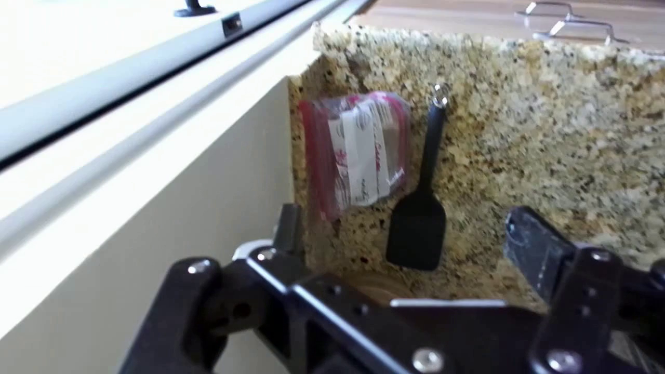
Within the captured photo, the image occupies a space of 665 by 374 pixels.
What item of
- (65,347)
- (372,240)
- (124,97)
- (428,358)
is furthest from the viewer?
(372,240)

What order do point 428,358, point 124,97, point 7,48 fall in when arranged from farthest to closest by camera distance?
point 7,48 → point 124,97 → point 428,358

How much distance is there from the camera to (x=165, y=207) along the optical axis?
0.287 m

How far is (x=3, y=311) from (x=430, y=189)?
1.829 feet

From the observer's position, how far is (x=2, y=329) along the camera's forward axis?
185 mm

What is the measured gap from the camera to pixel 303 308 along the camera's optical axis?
3.61 inches

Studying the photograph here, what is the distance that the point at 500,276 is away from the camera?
27.83 inches

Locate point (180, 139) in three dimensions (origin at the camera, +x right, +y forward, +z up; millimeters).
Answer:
(-137, 340, 43)

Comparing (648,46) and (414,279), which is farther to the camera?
(414,279)

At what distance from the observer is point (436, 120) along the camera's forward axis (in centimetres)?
56.4

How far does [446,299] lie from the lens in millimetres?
775

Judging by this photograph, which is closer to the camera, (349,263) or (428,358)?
(428,358)

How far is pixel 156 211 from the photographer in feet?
0.907

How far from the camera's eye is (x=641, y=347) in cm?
11.4

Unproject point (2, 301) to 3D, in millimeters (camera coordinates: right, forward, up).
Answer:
(-171, 197, -58)

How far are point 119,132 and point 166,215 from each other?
9.6 centimetres

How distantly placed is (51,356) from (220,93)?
29.9 cm

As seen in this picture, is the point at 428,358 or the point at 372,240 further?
the point at 372,240

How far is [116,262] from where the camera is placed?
24.6cm

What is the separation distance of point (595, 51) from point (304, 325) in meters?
0.550

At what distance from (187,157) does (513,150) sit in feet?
1.533

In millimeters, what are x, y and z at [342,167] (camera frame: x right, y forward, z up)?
(11, 563, 31)

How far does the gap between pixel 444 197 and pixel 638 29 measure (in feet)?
1.329
